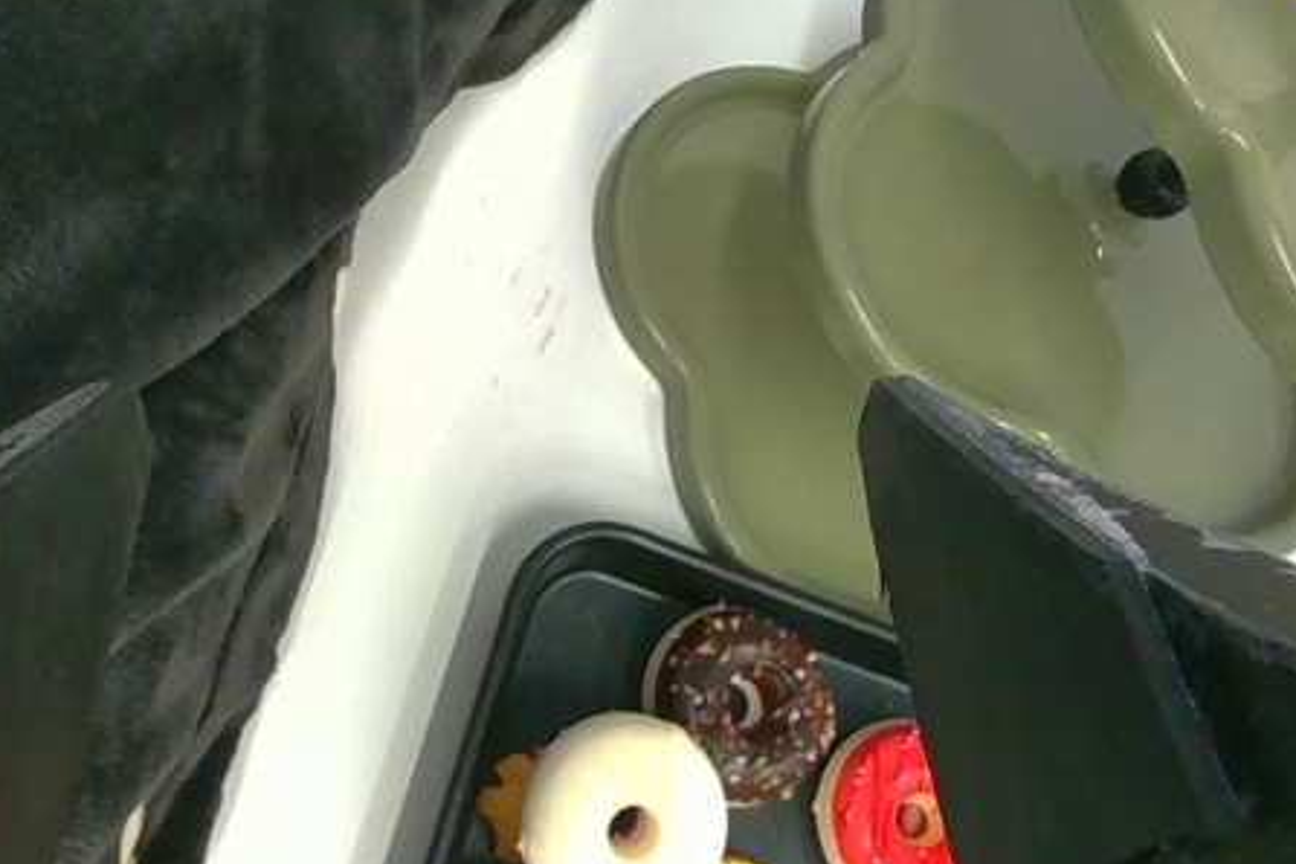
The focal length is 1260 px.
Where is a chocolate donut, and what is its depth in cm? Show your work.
Position in the image: (732, 679)
Edges: (679, 622), (811, 772)
Size in pixels = √((811 - 679)² + (772 - 622)²) = 200 px
Physical size ≈ 6.9 cm
Distance = focal length × physical size / size in pixels = 1260 × 6.9 / 200 = 43.5 cm
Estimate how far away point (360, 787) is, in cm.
43.0
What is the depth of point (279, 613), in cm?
39.9
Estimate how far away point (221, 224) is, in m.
0.306
